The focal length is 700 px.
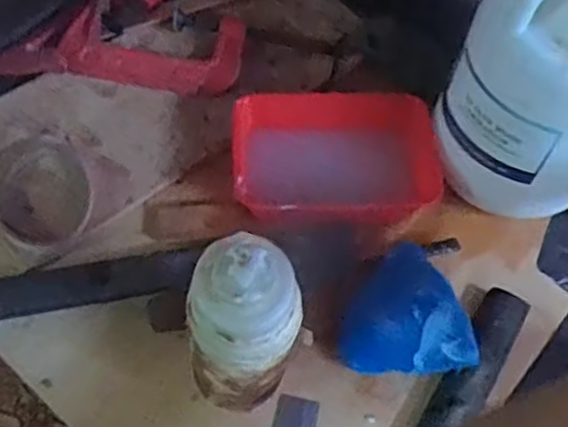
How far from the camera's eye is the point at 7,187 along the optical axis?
1.947 feet

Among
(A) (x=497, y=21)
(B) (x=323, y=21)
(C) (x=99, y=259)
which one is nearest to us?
(A) (x=497, y=21)

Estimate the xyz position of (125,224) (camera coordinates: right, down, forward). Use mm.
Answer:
(-134, 9, 592)

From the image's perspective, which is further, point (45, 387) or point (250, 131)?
point (250, 131)

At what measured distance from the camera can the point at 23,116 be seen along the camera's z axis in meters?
0.62

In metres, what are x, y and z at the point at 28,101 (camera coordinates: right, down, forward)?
(-0.231, -0.101, 0.634)

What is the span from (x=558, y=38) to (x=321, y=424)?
323mm

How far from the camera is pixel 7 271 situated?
560 millimetres

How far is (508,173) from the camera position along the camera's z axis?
0.56 m

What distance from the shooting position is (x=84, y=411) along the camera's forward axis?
50.9 centimetres

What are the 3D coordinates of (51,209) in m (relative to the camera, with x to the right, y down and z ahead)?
(-0.193, -0.004, 0.583)

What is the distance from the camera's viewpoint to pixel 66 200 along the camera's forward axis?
586 millimetres

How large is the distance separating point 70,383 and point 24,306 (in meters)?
0.08

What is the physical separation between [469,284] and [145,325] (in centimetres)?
27.0

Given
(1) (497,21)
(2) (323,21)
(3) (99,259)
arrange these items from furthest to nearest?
(2) (323,21) > (3) (99,259) > (1) (497,21)

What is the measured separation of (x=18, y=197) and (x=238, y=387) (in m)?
0.27

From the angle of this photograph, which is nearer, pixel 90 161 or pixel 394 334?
pixel 394 334

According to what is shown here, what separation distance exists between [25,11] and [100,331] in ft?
1.23

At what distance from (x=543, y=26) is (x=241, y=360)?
30.1 centimetres

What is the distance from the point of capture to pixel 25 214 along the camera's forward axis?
582 mm

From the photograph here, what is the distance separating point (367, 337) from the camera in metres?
0.54

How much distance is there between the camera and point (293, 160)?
2.020 feet

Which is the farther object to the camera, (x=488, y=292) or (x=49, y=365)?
(x=488, y=292)
